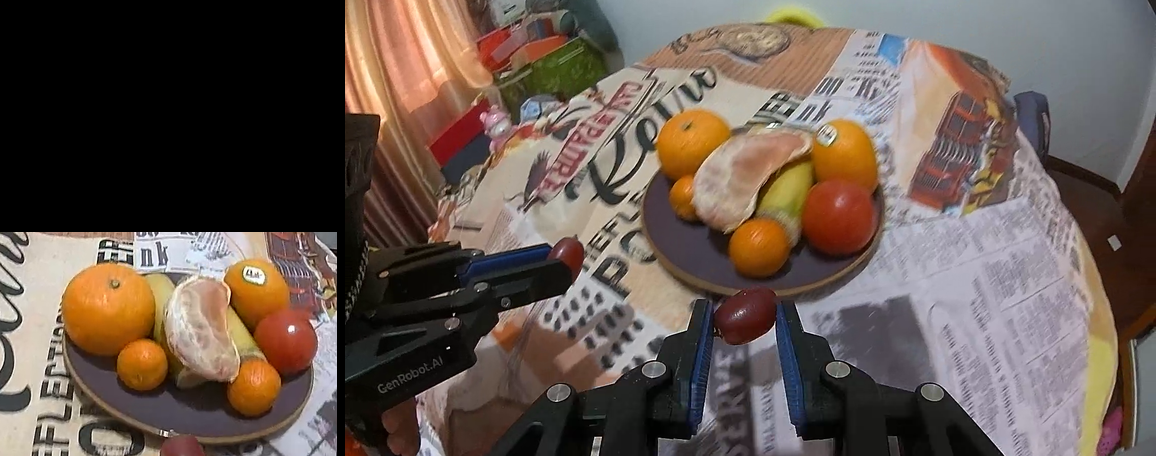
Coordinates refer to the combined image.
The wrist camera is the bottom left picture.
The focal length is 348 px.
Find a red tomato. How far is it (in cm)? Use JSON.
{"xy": [286, 340], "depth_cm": 24.5}
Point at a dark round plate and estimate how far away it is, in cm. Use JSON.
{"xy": [131, 404], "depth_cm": 21.8}
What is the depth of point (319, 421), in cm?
25.2
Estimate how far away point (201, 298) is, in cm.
23.1
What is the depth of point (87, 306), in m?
0.21
